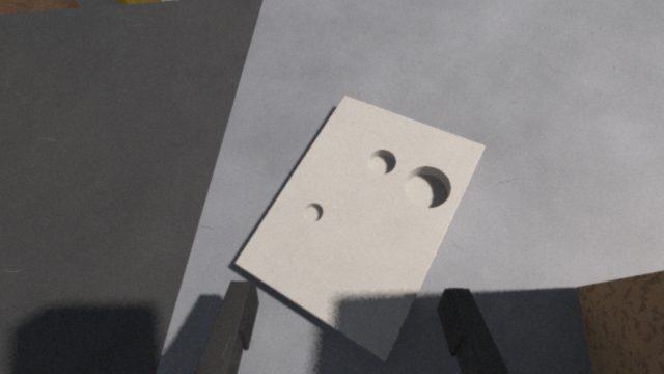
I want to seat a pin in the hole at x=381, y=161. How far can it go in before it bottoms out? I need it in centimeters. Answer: 0.7 centimeters.
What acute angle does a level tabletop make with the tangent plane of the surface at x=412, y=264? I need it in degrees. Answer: 0°.
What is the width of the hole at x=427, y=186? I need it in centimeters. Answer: 2.4 centimeters.
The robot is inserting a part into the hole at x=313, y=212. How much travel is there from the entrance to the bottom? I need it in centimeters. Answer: 0.4 centimeters.
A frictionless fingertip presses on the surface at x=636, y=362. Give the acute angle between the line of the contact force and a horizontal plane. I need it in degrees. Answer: 0°.
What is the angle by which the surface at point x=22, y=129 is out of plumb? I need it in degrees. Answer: 90°.
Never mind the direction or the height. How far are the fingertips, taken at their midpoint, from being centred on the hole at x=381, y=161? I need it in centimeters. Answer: 7.3 centimeters.
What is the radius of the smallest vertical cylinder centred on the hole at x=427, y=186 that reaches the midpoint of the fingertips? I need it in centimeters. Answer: 6.8 centimeters.
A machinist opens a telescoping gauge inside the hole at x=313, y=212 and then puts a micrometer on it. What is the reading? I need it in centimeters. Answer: 1.1 centimeters.
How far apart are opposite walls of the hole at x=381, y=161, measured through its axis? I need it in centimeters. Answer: 1.6 centimeters.
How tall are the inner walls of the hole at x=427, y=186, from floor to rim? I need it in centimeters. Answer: 1.0 centimeters.
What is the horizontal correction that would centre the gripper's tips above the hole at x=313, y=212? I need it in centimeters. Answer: 4.8 centimeters.
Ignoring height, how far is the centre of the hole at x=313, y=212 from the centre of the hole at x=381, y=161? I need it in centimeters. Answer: 4.7 centimeters.
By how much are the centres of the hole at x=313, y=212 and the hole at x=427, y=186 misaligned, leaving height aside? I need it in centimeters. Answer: 6.2 centimeters.
